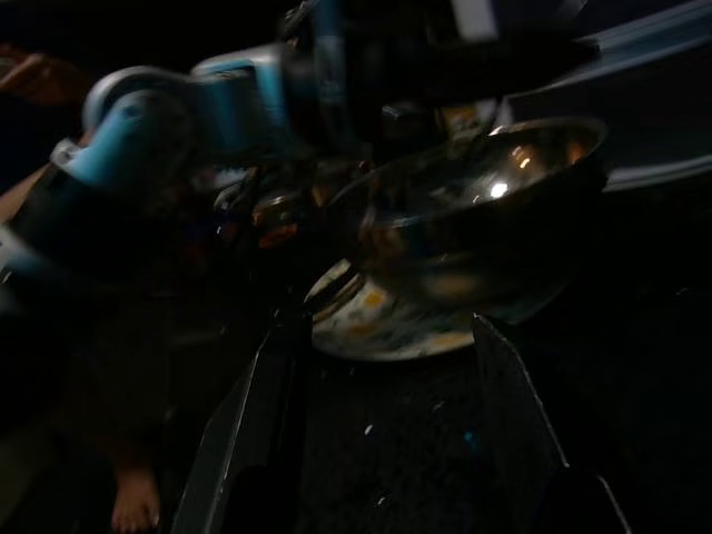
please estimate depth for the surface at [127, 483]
92.4 cm
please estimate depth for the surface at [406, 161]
33.2 cm
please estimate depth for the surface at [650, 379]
17.2 cm
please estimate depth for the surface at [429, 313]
26.3 cm
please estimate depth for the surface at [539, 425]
7.3 cm
